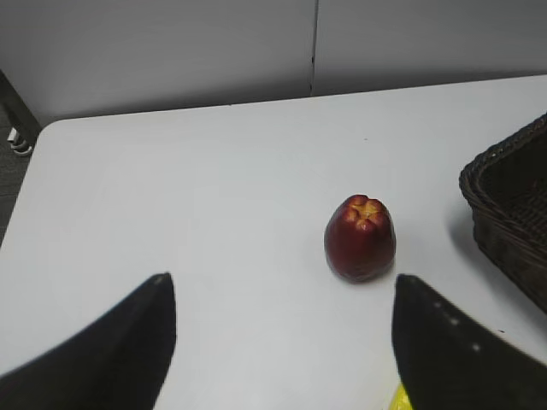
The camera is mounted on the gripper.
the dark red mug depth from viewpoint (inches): not in the image
the point at (385, 159) camera depth (inches): 20.7
farther of the apple and the point at (61, 86): point at (61, 86)
the point at (236, 335) depth (from camera) (inches): 16.2
